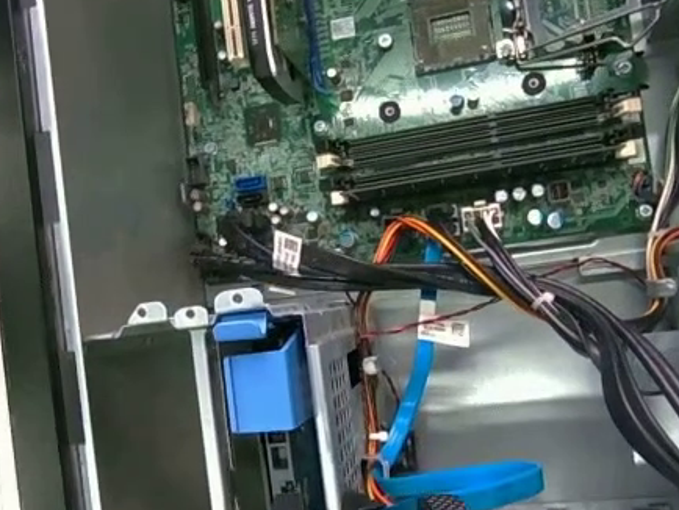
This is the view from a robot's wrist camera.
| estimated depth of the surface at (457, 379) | 0.348m |
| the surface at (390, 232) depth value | 0.306m |
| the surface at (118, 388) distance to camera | 0.264m |
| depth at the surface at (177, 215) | 0.343m |
